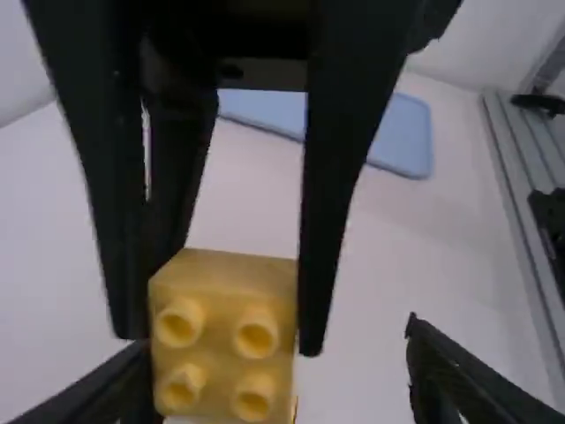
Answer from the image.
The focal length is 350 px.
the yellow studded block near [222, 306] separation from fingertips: 3.2 centimetres
